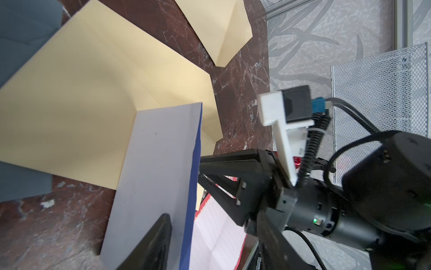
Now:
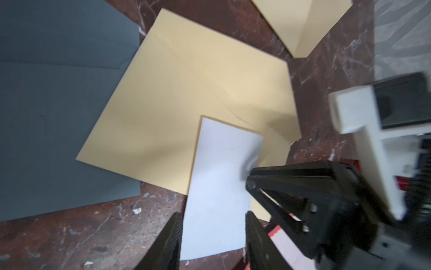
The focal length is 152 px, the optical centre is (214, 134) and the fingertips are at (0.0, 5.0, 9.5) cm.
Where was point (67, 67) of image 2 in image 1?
out of view
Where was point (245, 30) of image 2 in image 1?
[174, 32]
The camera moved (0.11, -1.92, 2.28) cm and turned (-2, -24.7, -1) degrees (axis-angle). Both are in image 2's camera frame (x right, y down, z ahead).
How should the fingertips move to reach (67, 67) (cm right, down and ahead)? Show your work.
Same point in image 1: out of view, so can't triangulate
Depth ≈ 10.0 cm
Right of the camera ≈ -9.7 cm
Down from the camera ≈ -4.1 cm
Offset = (right, down, depth) - fingertips = (-9.7, -4.1, 10.0) - (0.0, 5.0, 9.5) = (-9.7, -9.1, 0.5) cm
Between the fingers? no
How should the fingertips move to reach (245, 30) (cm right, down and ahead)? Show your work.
Same point in image 1: (174, 32)
Lens distortion: small
Without the rotation = (174, 32) rotated by (2, 24.7, 1) degrees = (242, 26)
Disparity in y = 26 - 30 = -4 px, too small to triangulate
Depth ≈ 18.0 cm
Right of the camera ≈ 3.6 cm
Down from the camera ≈ -11.5 cm
Offset = (right, down, depth) - fingertips = (3.6, -11.5, 18.0) - (0.0, 5.0, 9.5) = (3.6, -16.5, 8.5) cm
Between the fingers? no
